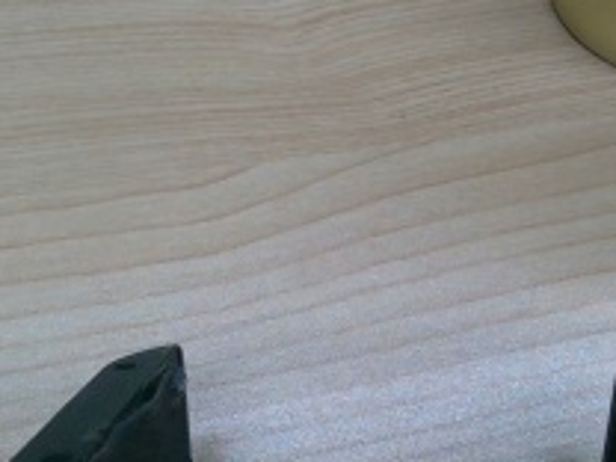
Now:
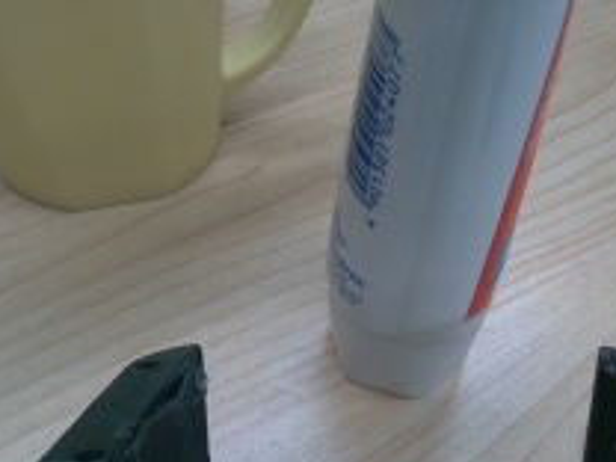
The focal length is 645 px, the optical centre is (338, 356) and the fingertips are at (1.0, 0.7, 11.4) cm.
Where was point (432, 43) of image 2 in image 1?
out of view
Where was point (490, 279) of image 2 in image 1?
out of view
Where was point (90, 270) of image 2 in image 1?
out of view
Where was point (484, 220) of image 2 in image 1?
out of view
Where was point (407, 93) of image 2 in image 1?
out of view
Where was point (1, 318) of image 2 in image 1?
[576, 183]
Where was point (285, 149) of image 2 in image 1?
out of view
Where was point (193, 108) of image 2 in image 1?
out of view
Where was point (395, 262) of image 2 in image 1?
out of view
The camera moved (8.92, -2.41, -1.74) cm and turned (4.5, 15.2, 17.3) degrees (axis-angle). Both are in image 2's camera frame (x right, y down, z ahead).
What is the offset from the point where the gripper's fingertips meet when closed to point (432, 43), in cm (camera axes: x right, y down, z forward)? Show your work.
Match in image 1: out of view, so can't triangulate
Depth by eye ≈ 9.2 cm
Right of the camera = (x − centre x) × depth / focal length = (432 − 338) × 9.2 / 645 = 1.3 cm
Down from the camera = (y − centre y) × depth / focal length = (43 − 356) × 9.2 / 645 = -4.5 cm
From the fingertips = (right, down, depth) − fingertips = (1.3, -4.5, 9.2) − (1.0, 0.7, 11.4) = (0.3, -5.2, -2.2) cm
If I closed now, would that point be between the fingertips? no
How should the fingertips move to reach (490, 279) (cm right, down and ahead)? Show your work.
Match in image 1: out of view, so can't triangulate
Depth by eye ≈ 12.9 cm
Right of the camera = (x − centre x) × depth / focal length = (490 − 338) × 12.9 / 645 = 3.0 cm
Down from the camera = (y − centre y) × depth / focal length = (279 − 356) × 12.9 / 645 = -1.5 cm
From the fingertips = (right, down, depth) − fingertips = (3.0, -1.5, 12.9) − (1.0, 0.7, 11.4) = (2.0, -2.2, 1.5) cm
If I closed now, would that point be between the fingertips? no
